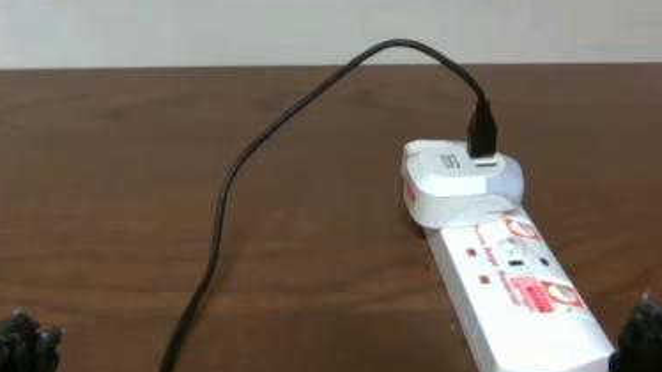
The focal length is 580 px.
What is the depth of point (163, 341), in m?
0.301
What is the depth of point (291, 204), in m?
0.408
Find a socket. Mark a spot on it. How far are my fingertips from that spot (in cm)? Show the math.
Where the fingertips would meet: pixel (315, 366), depth: about 9.5 cm
Socket: pixel (517, 303), depth: about 28.8 cm
Ahead = object depth - fingertip depth = 28.8 - 9.5 = 19.3 cm
Right of the fingertips: about 10.1 cm
Down from the fingertips: about 4.0 cm
Distance = sqrt(ahead^2 + right^2 + down^2) = sqrt(19.3^2 + 10.1^2 + 4.0^2) = 22.1 cm
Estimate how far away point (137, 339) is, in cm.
30.2
